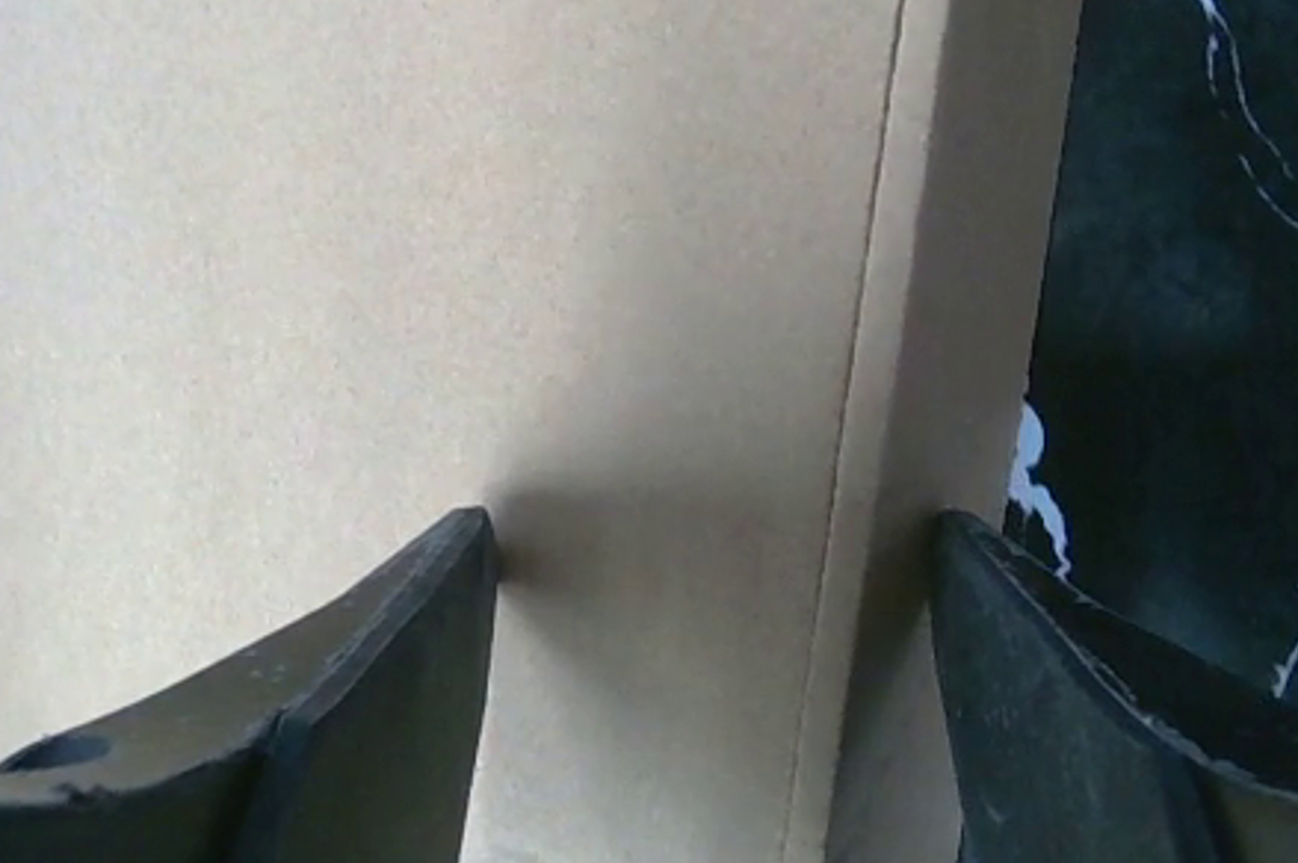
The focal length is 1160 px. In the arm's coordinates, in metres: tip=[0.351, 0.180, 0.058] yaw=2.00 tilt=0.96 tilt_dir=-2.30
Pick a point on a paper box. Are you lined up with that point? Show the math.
Paper box: pixel (314, 140)
Where the gripper would land if lowered straight down: (710, 538)
Gap right in the picture ~ -0.051 m
Gap up in the picture ~ 0.053 m
Picture right, in the arm's axes = (cos(yaw), sin(yaw)) = (cos(2.00), sin(2.00)) = (-0.416, 0.909)
Picture up, in the arm's axes = (-sin(yaw), cos(yaw)) = (-0.909, -0.416)
Move = gap right * picture right + gap up * picture up = -0.051 * (-0.416, 0.909) + 0.053 * (-0.909, -0.416) = (-0.027, -0.068) m
Target = tip + move = (0.351, 0.180) + (-0.027, -0.068) = (0.324, 0.112) m
Length of the move = sqrt((-0.027)**2 + (-0.068)**2) = 0.073 m
Lined up (within 0.02 m)? 0.073 >= 0.02, so no
